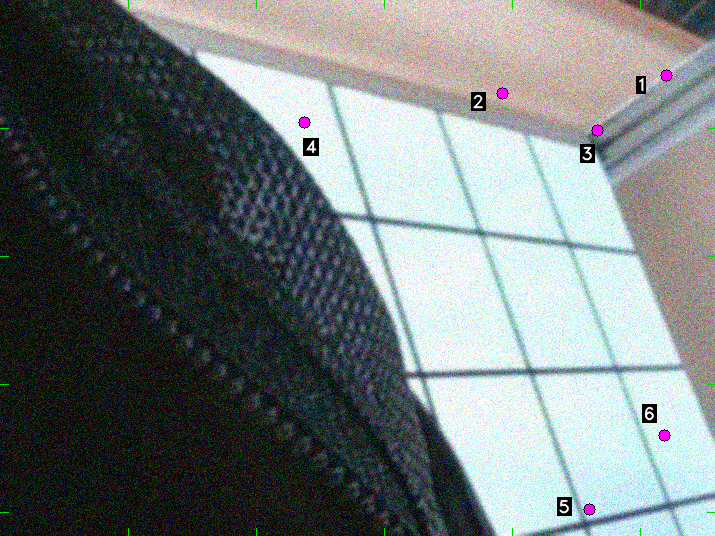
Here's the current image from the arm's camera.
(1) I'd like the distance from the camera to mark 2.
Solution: roughly 75.2 centimetres
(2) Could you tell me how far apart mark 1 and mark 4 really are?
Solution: roughly 37.9 centimetres
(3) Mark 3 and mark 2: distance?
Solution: roughly 15.5 centimetres
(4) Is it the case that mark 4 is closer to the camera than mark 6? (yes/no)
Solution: yes
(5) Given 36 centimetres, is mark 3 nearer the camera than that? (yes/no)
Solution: no
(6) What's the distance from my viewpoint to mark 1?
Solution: roughly 82.2 centimetres
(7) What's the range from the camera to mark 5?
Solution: roughly 59.0 centimetres
